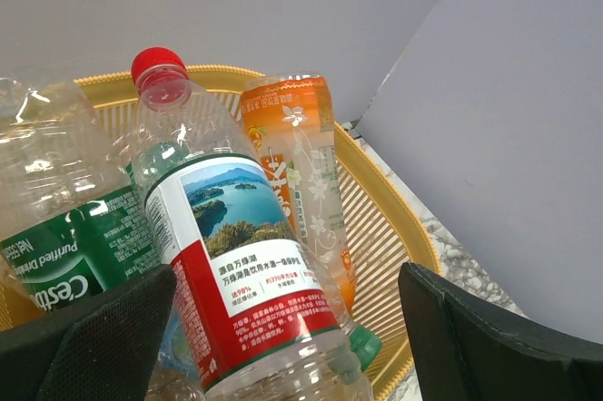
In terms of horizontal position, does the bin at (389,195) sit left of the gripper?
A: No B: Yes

A

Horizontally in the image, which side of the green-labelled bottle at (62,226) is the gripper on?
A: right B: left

A

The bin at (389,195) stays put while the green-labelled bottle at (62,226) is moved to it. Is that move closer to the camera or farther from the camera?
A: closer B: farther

B

